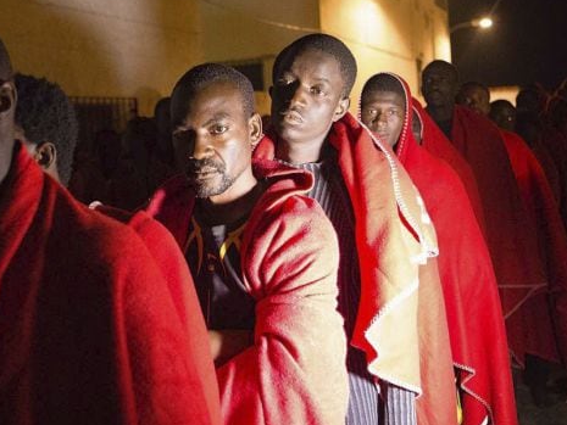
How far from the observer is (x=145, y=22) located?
10192 millimetres

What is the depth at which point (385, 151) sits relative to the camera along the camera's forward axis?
8.82 feet

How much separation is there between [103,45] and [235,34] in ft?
24.9

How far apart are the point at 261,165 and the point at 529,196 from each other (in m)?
2.93

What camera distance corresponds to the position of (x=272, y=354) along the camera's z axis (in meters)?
1.93

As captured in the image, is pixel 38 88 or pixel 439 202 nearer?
pixel 38 88

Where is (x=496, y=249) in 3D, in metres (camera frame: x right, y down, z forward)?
(1.23, 0.21, 4.32)

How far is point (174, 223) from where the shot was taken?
2310 mm

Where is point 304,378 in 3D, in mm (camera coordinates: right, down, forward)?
(53, 435, 1942)

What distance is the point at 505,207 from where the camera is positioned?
14.4 feet

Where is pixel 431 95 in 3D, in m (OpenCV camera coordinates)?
(0.96, -0.77, 4.80)

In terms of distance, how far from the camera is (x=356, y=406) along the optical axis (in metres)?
2.49

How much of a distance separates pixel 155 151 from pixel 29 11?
10.5ft

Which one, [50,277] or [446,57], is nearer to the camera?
[50,277]

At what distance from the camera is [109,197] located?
5.84m

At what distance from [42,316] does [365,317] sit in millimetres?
1257

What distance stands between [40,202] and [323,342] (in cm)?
87

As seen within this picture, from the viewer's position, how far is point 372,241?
245 centimetres

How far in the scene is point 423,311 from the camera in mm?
2783

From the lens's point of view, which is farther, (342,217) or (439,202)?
(439,202)

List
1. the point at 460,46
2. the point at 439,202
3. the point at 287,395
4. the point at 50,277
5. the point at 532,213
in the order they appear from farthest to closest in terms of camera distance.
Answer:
the point at 460,46 → the point at 532,213 → the point at 439,202 → the point at 287,395 → the point at 50,277

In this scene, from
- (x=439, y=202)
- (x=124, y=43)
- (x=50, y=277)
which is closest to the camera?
(x=50, y=277)

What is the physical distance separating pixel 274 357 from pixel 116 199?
13.6 feet
